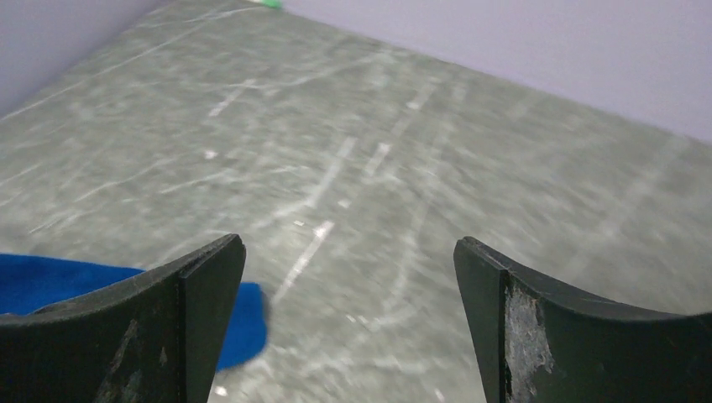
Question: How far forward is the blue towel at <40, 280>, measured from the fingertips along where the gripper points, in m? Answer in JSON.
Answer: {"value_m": 0.076}

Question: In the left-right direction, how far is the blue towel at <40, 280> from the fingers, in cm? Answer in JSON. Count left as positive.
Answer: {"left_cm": 29.6}

